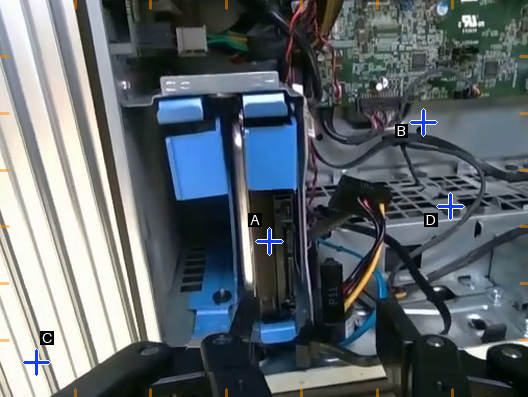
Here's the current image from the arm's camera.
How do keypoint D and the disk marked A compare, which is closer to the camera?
It looks like the disk marked A is nearer.
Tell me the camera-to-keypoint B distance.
Somewhere near 0.320 meters.
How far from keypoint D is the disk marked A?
Roughly 0.141 meters in a straight line.
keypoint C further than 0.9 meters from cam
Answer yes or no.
no
